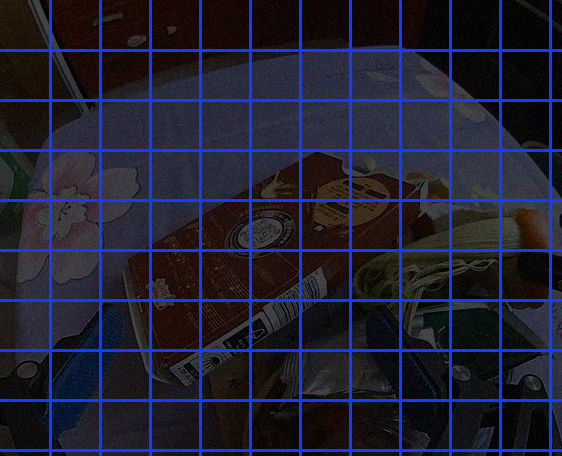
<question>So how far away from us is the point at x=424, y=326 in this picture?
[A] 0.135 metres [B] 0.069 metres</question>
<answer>A</answer>
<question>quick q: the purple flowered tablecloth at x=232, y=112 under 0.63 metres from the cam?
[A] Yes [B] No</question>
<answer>A</answer>
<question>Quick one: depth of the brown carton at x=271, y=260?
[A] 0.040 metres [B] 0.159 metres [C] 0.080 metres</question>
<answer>B</answer>
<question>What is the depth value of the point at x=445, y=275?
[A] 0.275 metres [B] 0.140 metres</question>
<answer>B</answer>
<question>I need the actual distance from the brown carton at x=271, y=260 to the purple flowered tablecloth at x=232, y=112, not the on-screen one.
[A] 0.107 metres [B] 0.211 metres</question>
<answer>B</answer>
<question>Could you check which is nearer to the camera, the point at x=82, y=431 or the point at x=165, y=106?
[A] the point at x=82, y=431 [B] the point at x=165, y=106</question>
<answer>A</answer>
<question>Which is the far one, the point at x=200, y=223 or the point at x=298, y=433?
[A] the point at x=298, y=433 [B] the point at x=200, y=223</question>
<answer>B</answer>
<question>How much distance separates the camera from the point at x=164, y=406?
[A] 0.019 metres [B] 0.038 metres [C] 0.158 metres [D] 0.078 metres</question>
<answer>C</answer>
